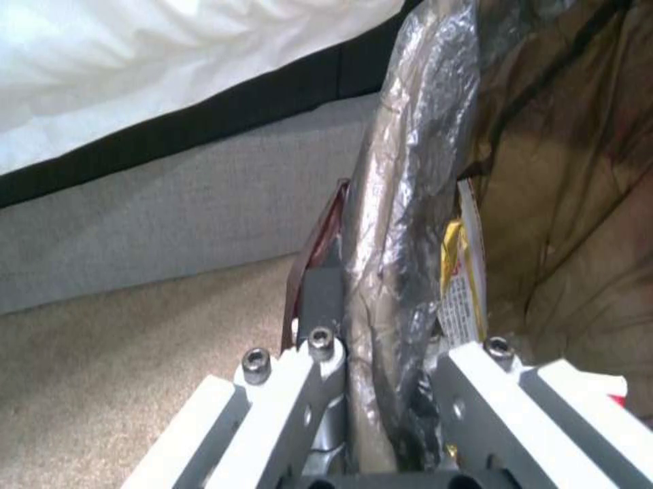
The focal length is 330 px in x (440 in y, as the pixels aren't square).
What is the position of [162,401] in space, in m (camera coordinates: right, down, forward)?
(-0.193, 0.138, 0.390)

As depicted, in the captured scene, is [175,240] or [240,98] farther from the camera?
[175,240]

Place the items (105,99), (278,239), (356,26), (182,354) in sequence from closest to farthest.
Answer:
(105,99)
(356,26)
(182,354)
(278,239)

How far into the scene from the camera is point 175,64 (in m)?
0.282

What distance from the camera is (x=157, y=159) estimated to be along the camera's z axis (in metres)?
0.382

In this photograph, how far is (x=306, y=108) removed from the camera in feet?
1.451

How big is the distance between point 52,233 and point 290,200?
0.288 meters

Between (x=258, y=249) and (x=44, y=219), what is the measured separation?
25.8cm

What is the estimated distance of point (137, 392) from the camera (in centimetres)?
38.9

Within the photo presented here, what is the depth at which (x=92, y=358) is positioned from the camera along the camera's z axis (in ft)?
1.307

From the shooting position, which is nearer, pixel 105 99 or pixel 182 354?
pixel 105 99

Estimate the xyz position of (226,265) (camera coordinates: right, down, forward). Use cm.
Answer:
(-15.1, 2.2, 51.0)

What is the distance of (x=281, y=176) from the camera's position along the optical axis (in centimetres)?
45.5

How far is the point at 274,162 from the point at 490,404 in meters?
0.394

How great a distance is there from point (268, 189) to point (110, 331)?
24.6 cm

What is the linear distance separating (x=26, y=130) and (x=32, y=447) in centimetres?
25.5

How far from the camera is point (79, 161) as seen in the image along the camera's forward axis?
314 millimetres

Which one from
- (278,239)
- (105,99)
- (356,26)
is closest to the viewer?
(105,99)

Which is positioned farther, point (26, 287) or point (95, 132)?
point (26, 287)

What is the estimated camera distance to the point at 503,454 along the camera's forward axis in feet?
0.241

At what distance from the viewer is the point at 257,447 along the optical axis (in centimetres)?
6.9

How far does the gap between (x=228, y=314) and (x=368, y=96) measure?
1.028ft

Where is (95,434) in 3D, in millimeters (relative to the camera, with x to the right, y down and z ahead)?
(-250, 154, 357)
